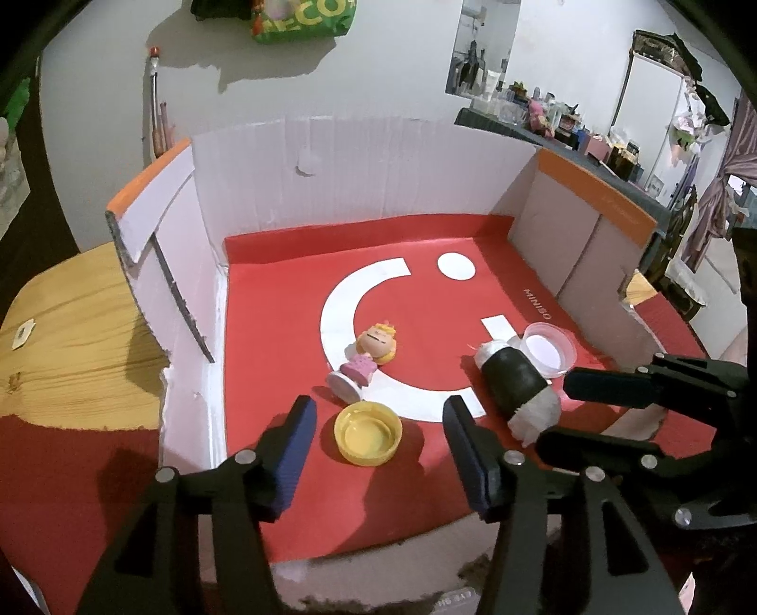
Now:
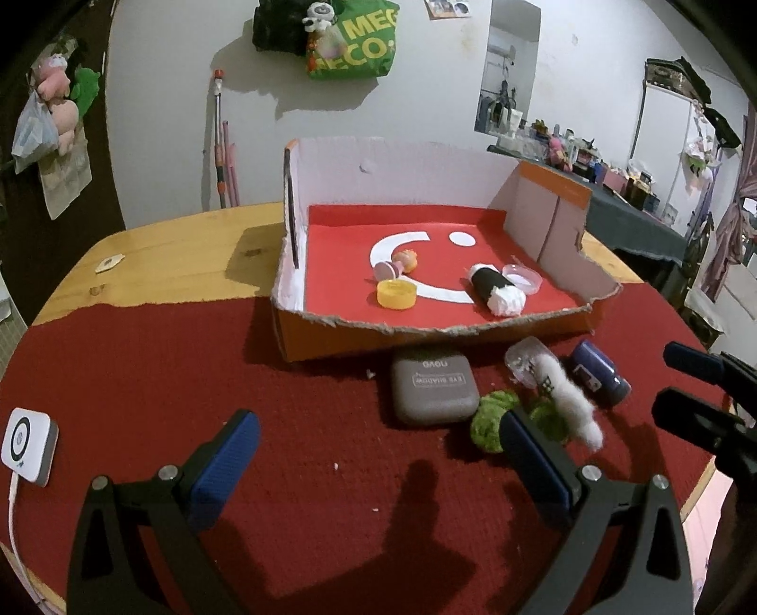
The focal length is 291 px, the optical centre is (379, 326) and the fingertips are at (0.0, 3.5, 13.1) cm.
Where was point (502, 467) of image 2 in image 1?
out of view
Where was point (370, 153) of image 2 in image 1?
[311, 144]
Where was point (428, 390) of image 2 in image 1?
out of view
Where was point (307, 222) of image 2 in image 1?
[225, 261]
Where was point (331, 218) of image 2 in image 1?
[261, 252]
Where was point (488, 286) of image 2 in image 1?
[509, 390]
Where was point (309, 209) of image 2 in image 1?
[224, 243]
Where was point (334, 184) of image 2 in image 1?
[258, 199]
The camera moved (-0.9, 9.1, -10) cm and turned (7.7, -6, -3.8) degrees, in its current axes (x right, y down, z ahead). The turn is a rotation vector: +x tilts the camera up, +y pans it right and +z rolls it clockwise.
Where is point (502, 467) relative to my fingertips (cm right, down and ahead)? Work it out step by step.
Same point in image 1: out of view, so can't triangulate
Depth by eye ≈ 13.7 cm
Right of the camera ≈ 6.8 cm
Down from the camera ≈ 7.7 cm
From the fingertips = (right, down, depth) - fingertips = (6.8, 7.7, 13.7) - (0.0, 3.5, 13.1) = (6.8, 4.2, 0.6) cm
Between the fingers? no
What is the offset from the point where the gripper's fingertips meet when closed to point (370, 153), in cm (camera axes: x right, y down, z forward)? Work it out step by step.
Same point in image 1: (311, 144)
Lens distortion: too large to triangulate
Depth by eye ≈ 27.9 cm
Right of the camera ≈ -1.0 cm
Down from the camera ≈ -19.0 cm
From the fingertips = (right, down, depth) - fingertips = (-1.0, -19.0, 27.9) - (0.0, 3.5, 13.1) = (-1.0, -22.5, 14.8) cm
Between the fingers? no
